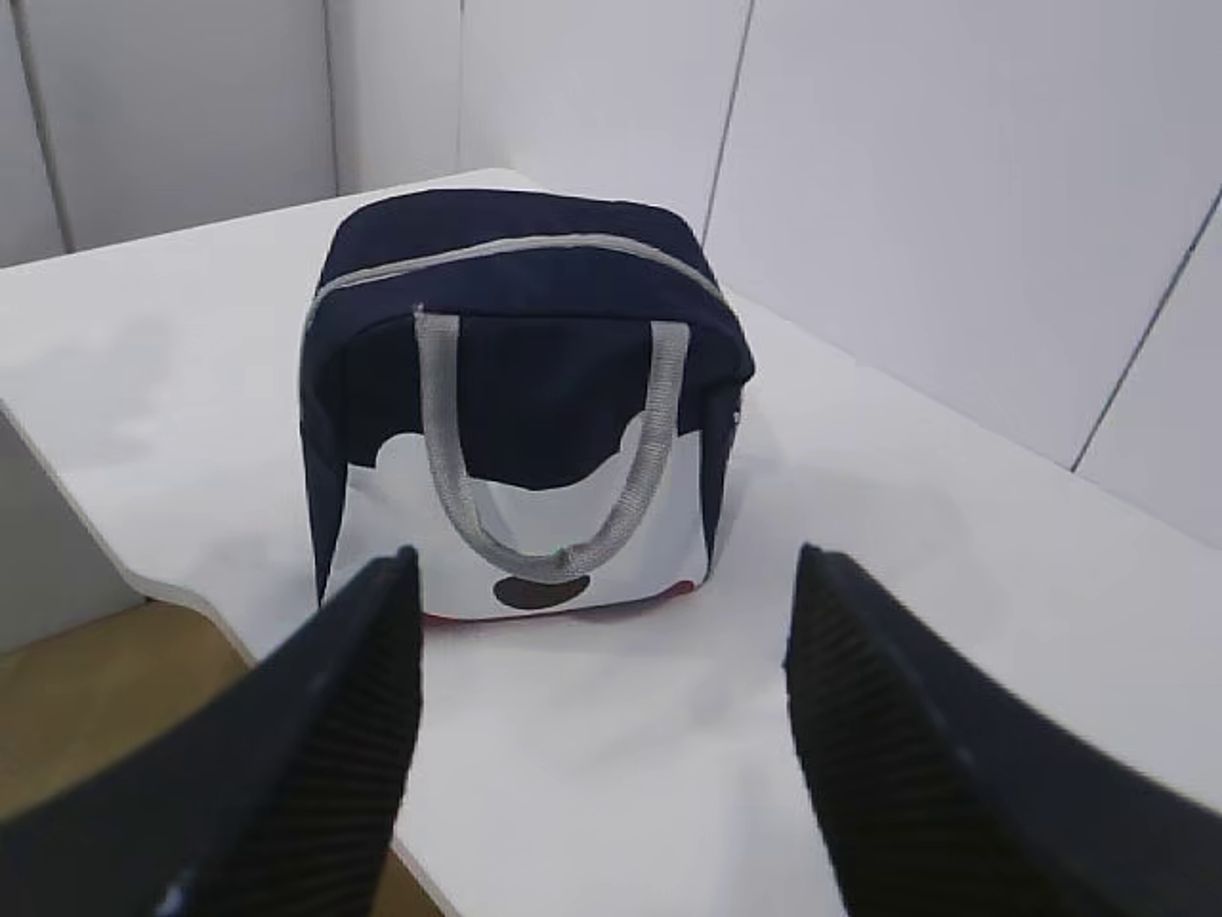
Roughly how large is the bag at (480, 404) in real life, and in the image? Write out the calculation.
True size ≈ 24.1 cm
Edge pixels: (302, 404), (739, 404)
Size in pixels = 739 - 302 = 437 px
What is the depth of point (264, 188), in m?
1.36
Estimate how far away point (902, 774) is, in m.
0.09
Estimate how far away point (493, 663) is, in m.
0.53
